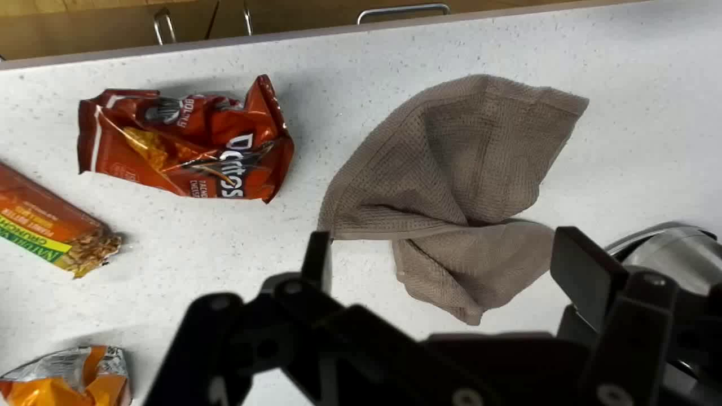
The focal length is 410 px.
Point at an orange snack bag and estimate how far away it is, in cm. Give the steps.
Position in the image: (199, 145)
Edge pixels: (78, 156), (289, 136)
Size in pixels = sqrt((289 - 78)^2 + (156 - 136)^2) = 212 px
Actual size: about 14.9 cm
Distance = focal length * actual size / size in pixels = 410 * 14.9 / 212 = 28.8 cm
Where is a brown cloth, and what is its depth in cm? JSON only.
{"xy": [442, 173], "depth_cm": 38.0}
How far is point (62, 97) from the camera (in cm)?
29.5
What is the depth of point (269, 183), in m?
0.326
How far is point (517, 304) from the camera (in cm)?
55.7
